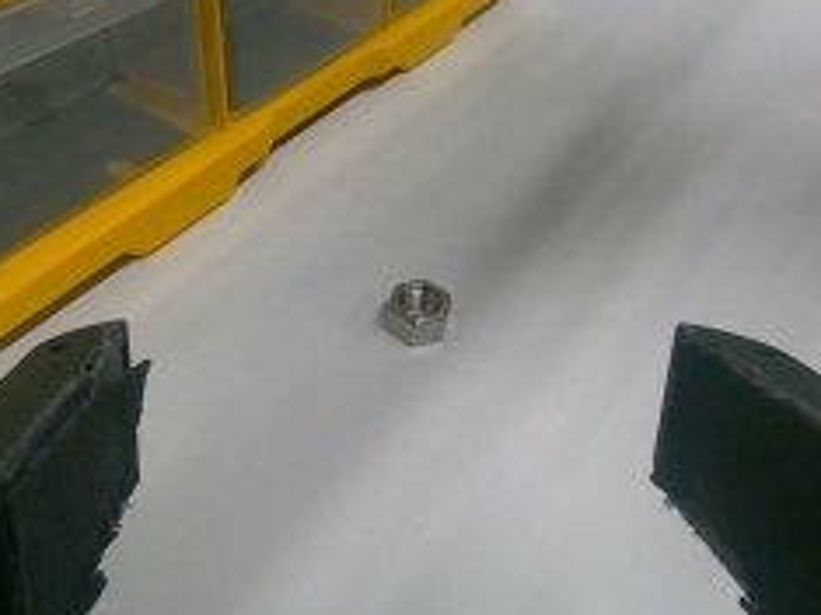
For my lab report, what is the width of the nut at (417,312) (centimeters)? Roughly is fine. 2 cm
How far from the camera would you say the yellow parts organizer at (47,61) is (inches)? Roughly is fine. 9 in
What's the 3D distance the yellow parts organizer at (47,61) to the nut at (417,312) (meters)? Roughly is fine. 0.15 m
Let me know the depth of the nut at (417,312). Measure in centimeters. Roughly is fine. 27 cm
